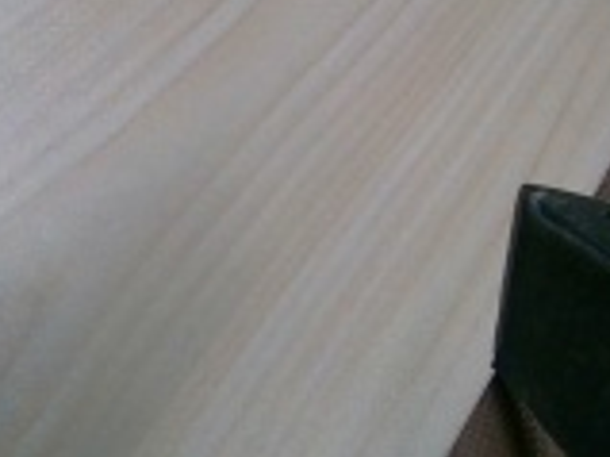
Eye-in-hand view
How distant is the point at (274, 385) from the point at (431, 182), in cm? 5.7 cm.
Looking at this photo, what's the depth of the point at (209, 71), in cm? 16.1 cm.
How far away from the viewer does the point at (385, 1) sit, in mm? 189 mm.
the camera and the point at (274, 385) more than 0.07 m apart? Yes.
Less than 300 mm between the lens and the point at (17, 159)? Yes.
